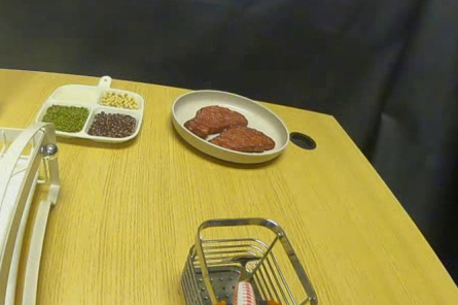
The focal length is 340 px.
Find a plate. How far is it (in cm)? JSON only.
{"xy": [190, 101], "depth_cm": 58.0}
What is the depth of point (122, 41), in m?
0.707
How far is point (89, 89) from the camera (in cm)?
52.1
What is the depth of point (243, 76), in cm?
87.3
